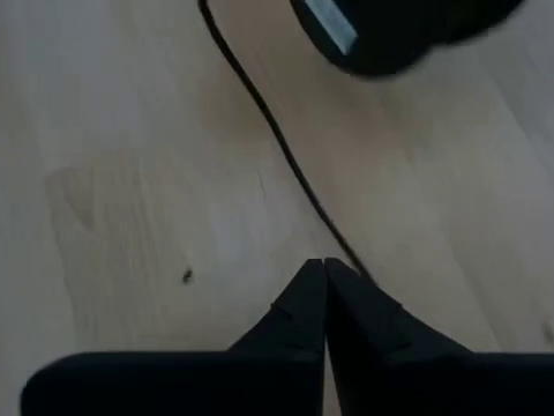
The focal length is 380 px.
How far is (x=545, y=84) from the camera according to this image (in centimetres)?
13.6

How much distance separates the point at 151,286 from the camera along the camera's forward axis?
5.10 inches

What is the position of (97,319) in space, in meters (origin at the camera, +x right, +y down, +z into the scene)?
(-0.061, 0.038, 0.128)

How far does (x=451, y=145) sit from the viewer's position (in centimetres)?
13.3

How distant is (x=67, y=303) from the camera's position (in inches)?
5.13

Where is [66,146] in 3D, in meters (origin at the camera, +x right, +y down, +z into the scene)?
(-0.081, -0.024, 0.147)

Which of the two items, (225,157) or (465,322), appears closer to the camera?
(465,322)

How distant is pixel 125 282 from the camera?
0.131m

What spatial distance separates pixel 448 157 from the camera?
0.434ft

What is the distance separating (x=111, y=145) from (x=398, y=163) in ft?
0.354

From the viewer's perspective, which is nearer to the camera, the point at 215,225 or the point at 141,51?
the point at 215,225

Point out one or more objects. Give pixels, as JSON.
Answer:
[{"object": "cord", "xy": [276, 131]}]

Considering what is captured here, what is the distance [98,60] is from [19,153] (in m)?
0.048

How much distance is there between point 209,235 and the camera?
0.435ft

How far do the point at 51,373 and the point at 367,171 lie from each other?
0.115 metres

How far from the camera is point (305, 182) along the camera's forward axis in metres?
0.134
